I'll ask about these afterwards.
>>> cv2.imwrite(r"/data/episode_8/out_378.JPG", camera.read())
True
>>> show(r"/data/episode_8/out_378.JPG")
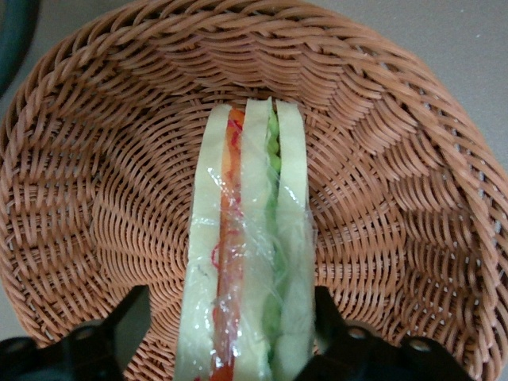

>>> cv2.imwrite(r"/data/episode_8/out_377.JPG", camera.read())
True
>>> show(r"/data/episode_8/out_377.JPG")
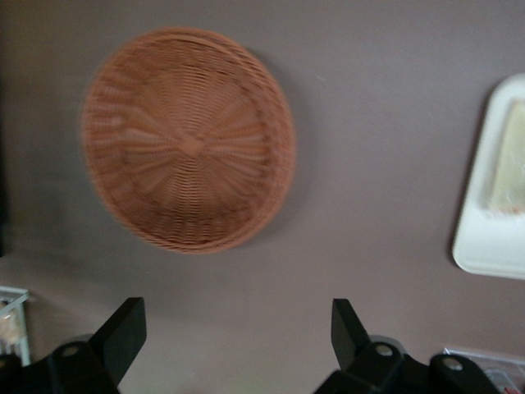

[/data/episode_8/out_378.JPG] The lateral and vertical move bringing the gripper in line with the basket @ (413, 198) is 9 centimeters right and 5 centimeters up.
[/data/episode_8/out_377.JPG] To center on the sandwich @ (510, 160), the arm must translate right.
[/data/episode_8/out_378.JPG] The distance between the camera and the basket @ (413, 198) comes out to 16 centimeters.
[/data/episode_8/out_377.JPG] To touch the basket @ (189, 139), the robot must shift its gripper 9 centimeters left, 9 centimeters up and 31 centimeters forward.
